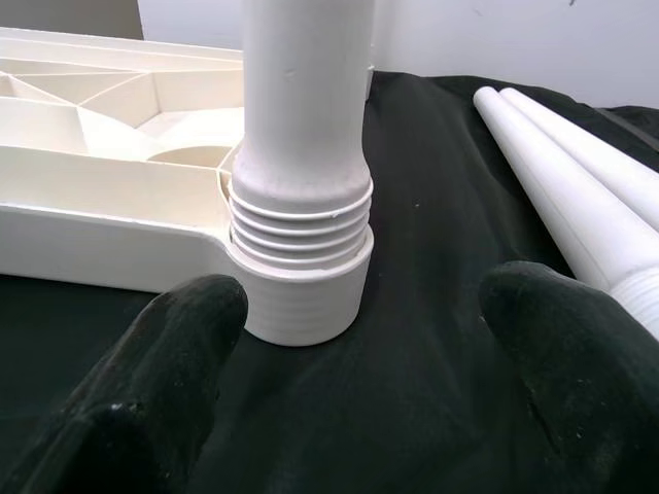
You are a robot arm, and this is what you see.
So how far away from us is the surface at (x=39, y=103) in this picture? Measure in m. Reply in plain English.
Relative to the camera, the surface at (x=39, y=103) sits at a depth of 0.212 meters.
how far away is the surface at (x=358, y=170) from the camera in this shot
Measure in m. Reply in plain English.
The range from the camera to the surface at (x=358, y=170) is 0.136 meters.
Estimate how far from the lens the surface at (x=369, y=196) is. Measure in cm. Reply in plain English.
The surface at (x=369, y=196) sits 14.1 centimeters from the camera.
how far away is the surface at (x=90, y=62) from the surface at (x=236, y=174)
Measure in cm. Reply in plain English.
Straight-line distance, the surface at (x=236, y=174) to the surface at (x=90, y=62): 29.8 centimeters.
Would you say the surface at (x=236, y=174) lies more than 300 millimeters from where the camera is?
No.
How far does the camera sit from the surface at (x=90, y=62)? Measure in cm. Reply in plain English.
The distance from the camera to the surface at (x=90, y=62) is 34.4 centimeters.
